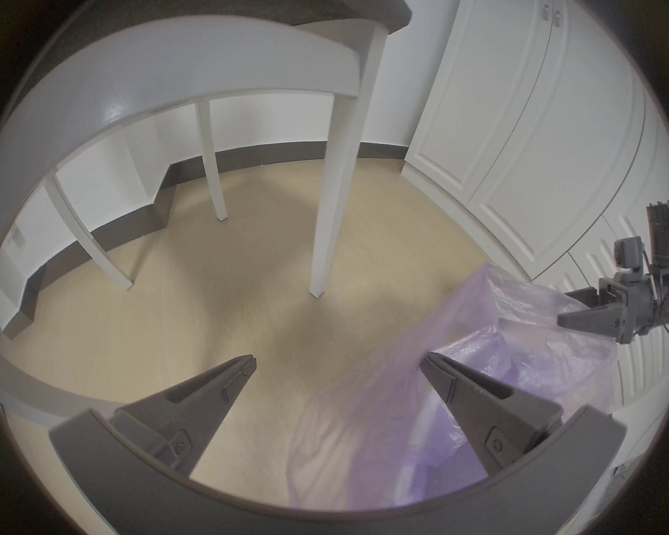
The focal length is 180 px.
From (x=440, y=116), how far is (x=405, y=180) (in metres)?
0.37

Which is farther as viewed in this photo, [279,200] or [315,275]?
[279,200]

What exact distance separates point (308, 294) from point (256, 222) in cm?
27.5

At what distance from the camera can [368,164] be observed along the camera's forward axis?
89.7 centimetres

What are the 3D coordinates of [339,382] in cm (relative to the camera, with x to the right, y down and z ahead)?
(0.9, 20.7, 29.4)

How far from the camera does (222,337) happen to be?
0.30 m

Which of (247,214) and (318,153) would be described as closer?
(247,214)

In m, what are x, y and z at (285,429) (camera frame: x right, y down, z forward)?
(-0.082, 0.268, 0.231)

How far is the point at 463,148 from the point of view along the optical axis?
0.54 m

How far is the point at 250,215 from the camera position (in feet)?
1.67

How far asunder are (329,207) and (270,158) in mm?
704

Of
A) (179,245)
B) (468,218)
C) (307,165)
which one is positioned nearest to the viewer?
(179,245)

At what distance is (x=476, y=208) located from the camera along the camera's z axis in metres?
0.59

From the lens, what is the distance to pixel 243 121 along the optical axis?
1.723 feet

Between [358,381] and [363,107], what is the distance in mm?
393

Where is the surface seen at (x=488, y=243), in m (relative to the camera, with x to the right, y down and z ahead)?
(0.633, -0.100, 0.599)

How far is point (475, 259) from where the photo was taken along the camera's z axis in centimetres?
58.2

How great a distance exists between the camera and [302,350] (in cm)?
31.9

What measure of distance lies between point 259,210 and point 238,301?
0.31m

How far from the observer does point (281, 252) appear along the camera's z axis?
447 millimetres

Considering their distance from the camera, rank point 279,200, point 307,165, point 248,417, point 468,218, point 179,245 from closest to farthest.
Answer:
point 248,417
point 179,245
point 279,200
point 468,218
point 307,165

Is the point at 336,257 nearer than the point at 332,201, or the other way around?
the point at 332,201

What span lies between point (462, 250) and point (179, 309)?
0.88 metres
